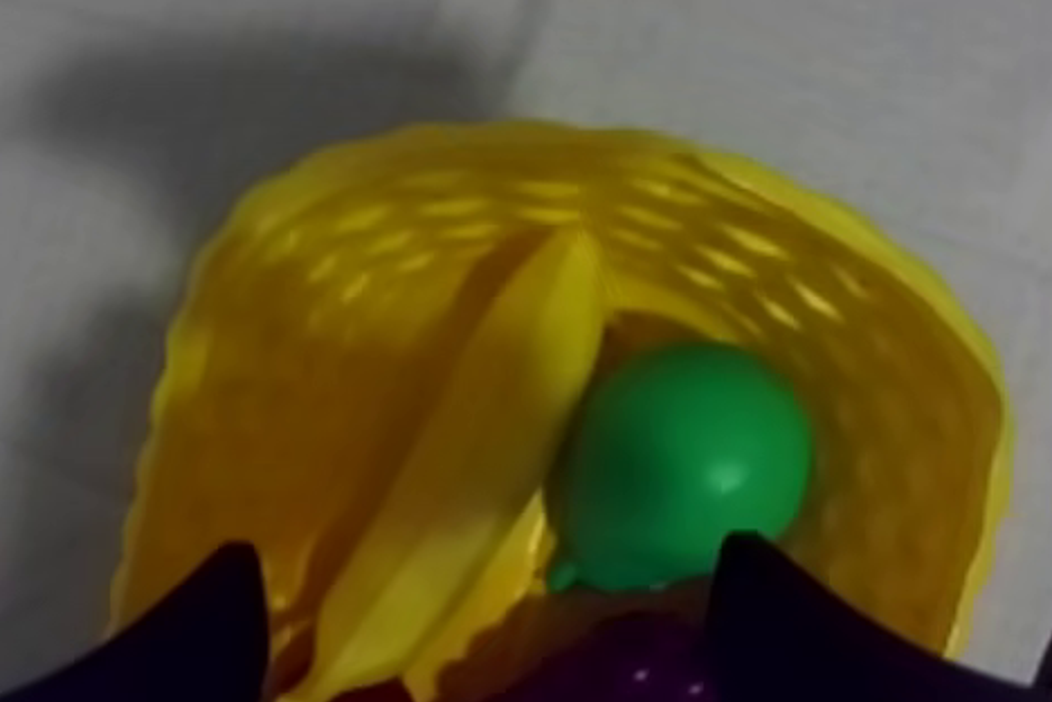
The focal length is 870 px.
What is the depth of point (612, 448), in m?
0.231
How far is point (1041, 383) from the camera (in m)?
0.287
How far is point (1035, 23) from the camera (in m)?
0.295
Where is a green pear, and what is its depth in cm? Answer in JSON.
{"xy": [684, 462], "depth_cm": 22.3}
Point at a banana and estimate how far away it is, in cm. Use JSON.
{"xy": [470, 451], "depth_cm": 23.8}
